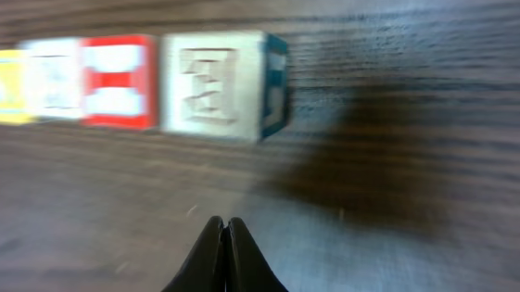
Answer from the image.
To grasp the whitish block at (223, 92), the gripper must open about 4.0 cm.
The depth of the whitish block at (223, 92) is 8.3 cm.
